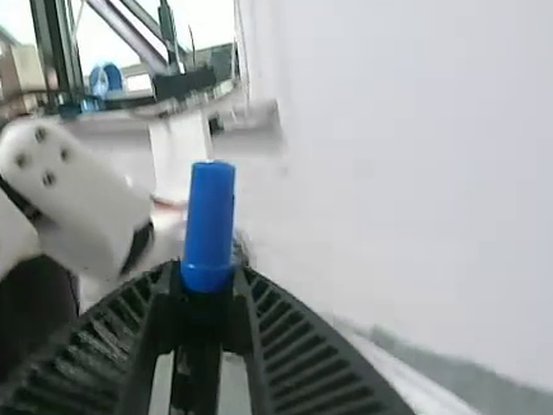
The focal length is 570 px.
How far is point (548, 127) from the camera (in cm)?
48.5
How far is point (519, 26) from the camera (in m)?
0.489
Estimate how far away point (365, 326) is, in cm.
71.0
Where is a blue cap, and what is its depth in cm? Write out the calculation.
Pixel: (207, 223)
Edges: (187, 224), (234, 230)
Size in pixels = √((234 − 187)² + (230 − 224)²) = 47 px
Real size ≈ 1.0 cm
Distance = focal length × real size / size in pixels = 570 × 1.0 / 47 = 12.1 cm
